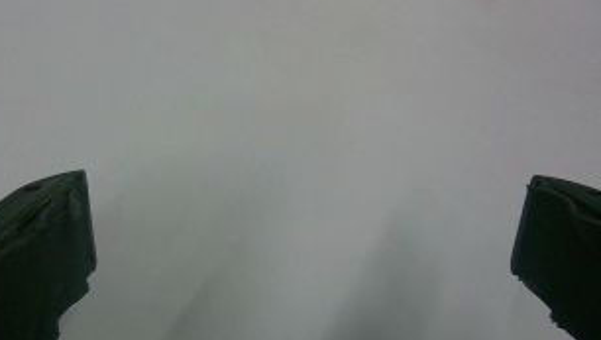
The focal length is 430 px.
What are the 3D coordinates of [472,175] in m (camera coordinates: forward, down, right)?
(0.163, 0.002, 0.063)

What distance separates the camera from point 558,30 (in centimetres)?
22.4

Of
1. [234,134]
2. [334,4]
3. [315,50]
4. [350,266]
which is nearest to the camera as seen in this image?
[350,266]

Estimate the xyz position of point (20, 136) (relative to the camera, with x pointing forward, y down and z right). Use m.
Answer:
(0.145, -0.012, -0.101)

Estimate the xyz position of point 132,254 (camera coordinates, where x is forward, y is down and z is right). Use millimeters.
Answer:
(128, 26, -52)

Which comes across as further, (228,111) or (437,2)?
(437,2)

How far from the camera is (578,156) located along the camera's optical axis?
17.6 centimetres

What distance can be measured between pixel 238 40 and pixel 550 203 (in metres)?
0.143

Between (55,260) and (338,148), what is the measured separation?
0.109 m

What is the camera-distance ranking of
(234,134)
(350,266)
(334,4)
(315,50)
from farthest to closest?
(334,4), (315,50), (234,134), (350,266)

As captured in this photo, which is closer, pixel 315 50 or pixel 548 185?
pixel 548 185

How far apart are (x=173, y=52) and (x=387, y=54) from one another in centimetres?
9.5

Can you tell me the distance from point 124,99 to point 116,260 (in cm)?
6.6

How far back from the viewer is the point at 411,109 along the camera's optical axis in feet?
0.585

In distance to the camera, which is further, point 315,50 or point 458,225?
point 315,50

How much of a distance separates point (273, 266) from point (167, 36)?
0.372ft

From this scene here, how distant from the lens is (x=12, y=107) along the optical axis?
15.1 cm

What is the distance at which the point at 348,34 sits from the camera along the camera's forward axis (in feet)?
0.655

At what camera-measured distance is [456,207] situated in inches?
6.08

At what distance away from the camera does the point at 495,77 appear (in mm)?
197

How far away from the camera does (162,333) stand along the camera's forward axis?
0.117 metres

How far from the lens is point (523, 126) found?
18.1 centimetres

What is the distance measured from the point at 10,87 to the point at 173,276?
10.3 centimetres
